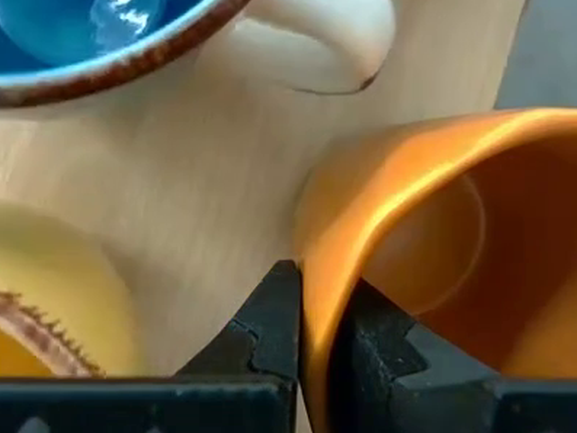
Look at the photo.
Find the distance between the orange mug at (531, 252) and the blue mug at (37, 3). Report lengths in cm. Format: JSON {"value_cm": 16.7}
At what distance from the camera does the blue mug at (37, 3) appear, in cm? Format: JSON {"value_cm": 13.7}
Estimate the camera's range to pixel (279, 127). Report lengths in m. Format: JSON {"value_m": 0.168}
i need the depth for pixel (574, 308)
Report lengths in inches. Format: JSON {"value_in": 5.2}
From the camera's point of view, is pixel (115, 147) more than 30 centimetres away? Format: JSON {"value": false}
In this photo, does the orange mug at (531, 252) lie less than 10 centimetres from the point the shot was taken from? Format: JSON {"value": false}
